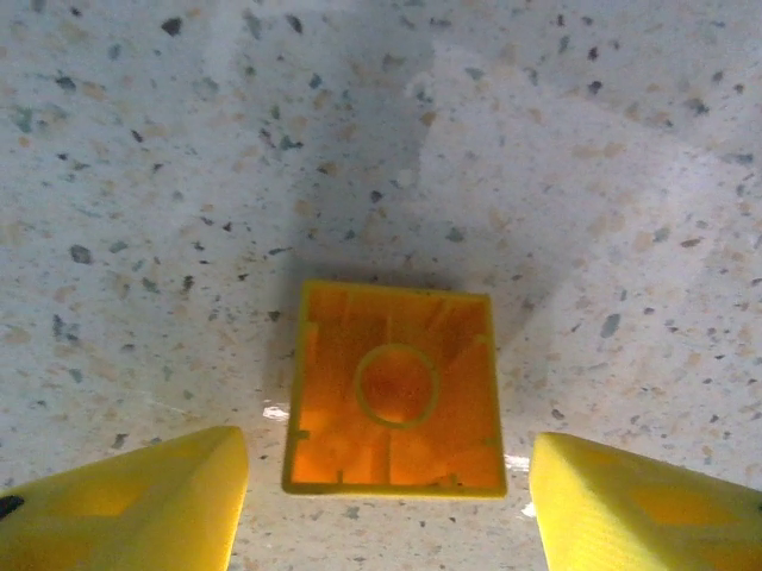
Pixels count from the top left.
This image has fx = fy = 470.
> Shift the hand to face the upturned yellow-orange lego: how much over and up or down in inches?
Right 0.1 inches, then up 0.8 inches.
